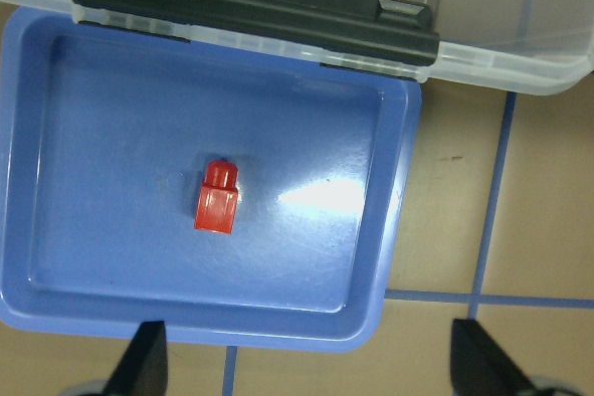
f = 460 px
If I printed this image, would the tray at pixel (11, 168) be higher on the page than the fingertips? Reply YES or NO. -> YES
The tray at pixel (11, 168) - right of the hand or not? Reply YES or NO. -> NO
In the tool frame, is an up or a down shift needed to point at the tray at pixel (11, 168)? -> up
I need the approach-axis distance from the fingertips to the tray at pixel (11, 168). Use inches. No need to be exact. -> approximately 8 inches
